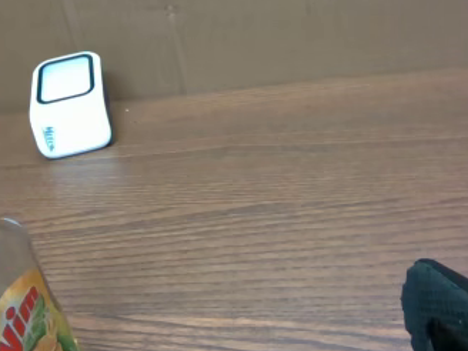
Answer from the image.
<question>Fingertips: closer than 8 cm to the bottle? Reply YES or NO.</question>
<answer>NO</answer>
